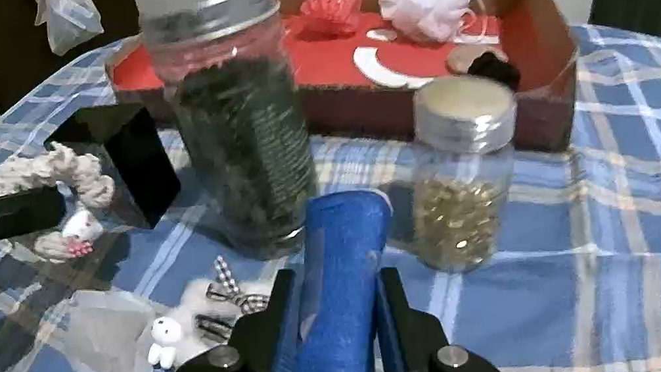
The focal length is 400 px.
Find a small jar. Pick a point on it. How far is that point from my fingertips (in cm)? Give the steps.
Where the fingertips would meet: at (338, 289), depth ≈ 12.9 cm
Small jar: at (463, 115), depth ≈ 13.7 cm
Forward = object depth - fingertip depth = 13.7 - 12.9 = 0.8 cm
Right of the fingertips ≈ 4.5 cm
Down from the fingertips ≈ -5.9 cm
Total distance = sqrt(forward^2 + right^2 + down^2) = sqrt(0.8^2 + 4.5^2 + (-5.9)^2) = 7.5 cm
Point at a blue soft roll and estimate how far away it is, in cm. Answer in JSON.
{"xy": [346, 228], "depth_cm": 12.6}
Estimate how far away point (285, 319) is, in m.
0.095
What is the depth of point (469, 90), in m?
0.150
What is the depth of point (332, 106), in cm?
25.1
